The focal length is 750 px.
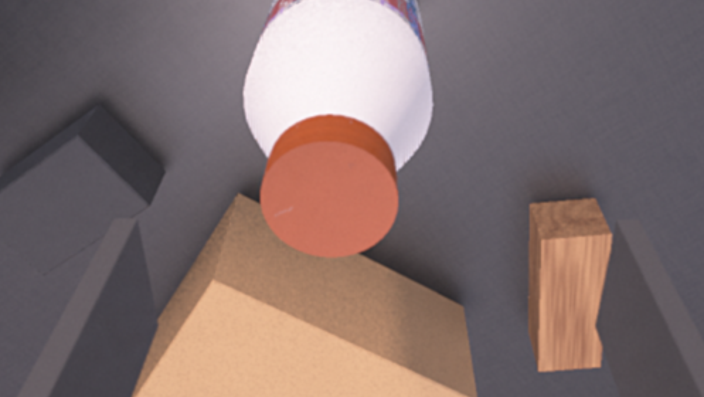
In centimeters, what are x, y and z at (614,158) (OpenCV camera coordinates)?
(11.9, -1.8, 33.6)

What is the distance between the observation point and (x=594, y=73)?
314 mm

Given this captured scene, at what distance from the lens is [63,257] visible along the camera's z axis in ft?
1.103

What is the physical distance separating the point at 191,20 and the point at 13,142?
103 mm

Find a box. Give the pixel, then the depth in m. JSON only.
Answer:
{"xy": [298, 355], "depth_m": 0.317}

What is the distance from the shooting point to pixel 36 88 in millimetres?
326

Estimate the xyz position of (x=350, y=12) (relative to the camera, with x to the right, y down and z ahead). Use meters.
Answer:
(0.000, -0.048, 0.192)

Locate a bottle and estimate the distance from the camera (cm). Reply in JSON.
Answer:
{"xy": [339, 94], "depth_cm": 17.4}

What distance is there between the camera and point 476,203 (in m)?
0.351

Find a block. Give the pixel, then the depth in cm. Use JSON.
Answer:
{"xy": [565, 282], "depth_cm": 33.9}

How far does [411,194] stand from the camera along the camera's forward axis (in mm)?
350

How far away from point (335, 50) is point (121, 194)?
167 mm

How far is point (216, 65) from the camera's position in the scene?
0.318 meters

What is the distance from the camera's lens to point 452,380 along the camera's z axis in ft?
1.090

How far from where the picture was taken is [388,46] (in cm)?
18.9

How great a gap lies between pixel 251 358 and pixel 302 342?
0.078 feet
